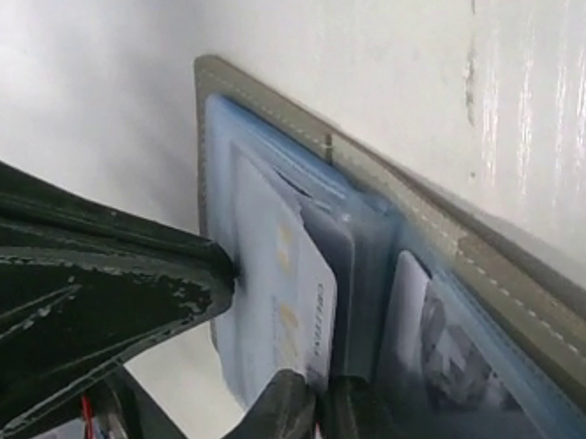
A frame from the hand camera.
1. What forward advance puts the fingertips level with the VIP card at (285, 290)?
0.9 inches
